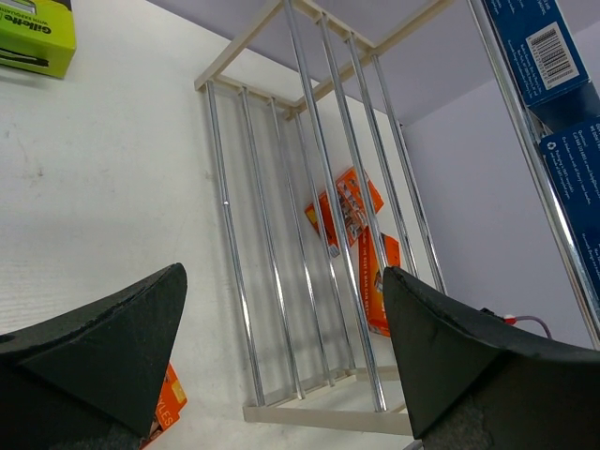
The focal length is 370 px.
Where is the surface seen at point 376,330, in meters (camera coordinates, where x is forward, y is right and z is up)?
(0.626, 0.133, -0.172)

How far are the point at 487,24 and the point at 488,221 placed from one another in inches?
28.54

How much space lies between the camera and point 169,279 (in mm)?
129

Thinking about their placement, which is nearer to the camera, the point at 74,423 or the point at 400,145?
the point at 74,423

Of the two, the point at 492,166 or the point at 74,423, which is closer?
the point at 74,423

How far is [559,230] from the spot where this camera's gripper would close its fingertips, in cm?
17.7

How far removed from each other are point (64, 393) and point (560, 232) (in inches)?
9.95

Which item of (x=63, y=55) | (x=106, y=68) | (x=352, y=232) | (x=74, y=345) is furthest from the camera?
(x=352, y=232)

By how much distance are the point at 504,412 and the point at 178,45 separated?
23.04 inches

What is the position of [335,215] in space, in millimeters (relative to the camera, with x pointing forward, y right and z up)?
(343, 34, 13)

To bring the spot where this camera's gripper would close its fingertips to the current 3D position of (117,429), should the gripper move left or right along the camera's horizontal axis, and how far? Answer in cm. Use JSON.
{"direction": "left", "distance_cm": 4.1}

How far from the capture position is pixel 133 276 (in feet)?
1.26

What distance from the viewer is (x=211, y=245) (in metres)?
0.46

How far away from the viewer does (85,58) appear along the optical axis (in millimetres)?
420

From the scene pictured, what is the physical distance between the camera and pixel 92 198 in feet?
1.24

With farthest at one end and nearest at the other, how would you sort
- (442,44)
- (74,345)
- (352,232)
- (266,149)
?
(442,44), (352,232), (266,149), (74,345)

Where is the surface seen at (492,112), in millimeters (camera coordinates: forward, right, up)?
(886, 472, 282)

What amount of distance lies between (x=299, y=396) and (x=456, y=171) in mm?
728

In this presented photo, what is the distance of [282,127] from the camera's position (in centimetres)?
63.1

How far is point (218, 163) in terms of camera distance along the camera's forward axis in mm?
486

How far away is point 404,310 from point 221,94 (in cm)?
50.9

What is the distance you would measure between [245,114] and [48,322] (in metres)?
0.49

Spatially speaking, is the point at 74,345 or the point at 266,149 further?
the point at 266,149

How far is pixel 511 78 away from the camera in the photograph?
0.789ft

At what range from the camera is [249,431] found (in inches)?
16.57

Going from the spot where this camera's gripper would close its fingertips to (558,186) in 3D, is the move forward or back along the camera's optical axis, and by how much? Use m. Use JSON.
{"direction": "forward", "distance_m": 0.071}

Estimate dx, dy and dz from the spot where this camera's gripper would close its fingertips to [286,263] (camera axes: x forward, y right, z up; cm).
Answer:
(39.4, -1.2, -3.4)
